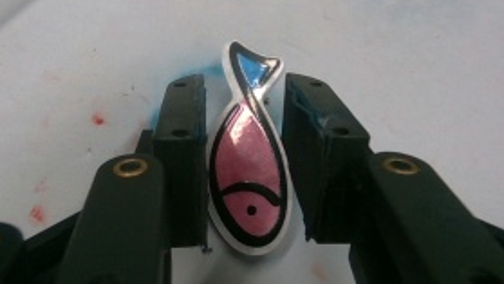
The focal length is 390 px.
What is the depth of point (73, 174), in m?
0.102
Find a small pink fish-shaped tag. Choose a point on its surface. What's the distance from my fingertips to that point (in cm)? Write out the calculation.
Where the fingertips would meet: at (241, 117), depth ≈ 10.8 cm
Small pink fish-shaped tag: at (248, 181), depth ≈ 9.2 cm
Ahead = object depth - fingertip depth = 9.2 - 10.8 = -1.6 cm
Right of the fingertips ≈ 0.1 cm
Down from the fingertips ≈ 1.6 cm
Total distance = √(ahead² + right² + down²) = √((-1.6)² + 0.1² + 1.6²) = 2.3 cm
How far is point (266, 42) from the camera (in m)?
0.129
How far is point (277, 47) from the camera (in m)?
0.128
